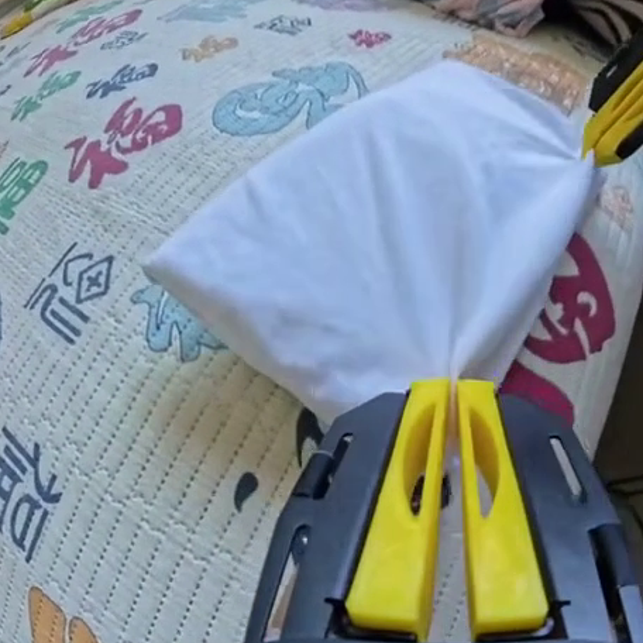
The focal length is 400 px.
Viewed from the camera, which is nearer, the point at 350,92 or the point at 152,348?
the point at 152,348

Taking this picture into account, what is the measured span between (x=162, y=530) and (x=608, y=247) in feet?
1.363

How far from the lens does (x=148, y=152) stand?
0.372 m

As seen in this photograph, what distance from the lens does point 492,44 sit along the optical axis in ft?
1.602

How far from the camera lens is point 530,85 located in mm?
421

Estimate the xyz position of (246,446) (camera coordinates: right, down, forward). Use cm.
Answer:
(-4.8, 7.3, 23.6)

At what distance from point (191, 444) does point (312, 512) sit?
18.1cm

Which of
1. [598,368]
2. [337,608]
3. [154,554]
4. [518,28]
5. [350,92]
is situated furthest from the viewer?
[518,28]

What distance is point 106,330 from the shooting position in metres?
0.282

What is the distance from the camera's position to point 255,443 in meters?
0.236

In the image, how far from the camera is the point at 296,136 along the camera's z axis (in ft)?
1.193

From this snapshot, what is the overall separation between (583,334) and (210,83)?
1.562 feet

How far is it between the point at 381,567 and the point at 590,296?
0.300 metres

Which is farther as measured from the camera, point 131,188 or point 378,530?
point 131,188

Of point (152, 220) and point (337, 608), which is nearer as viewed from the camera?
point (337, 608)

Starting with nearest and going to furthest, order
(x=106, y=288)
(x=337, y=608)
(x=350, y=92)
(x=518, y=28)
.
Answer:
(x=337, y=608)
(x=106, y=288)
(x=350, y=92)
(x=518, y=28)

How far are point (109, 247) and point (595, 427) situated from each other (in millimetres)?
412

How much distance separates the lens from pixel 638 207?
1.078ft

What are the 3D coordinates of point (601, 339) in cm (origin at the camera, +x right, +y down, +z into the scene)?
(21.9, 0.9, 25.9)

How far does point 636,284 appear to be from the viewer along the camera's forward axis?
29.7 centimetres

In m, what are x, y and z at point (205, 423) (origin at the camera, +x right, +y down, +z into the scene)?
(-0.075, 0.061, 0.245)

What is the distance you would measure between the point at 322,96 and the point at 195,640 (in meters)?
0.473

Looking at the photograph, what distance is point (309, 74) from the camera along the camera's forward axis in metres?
0.428
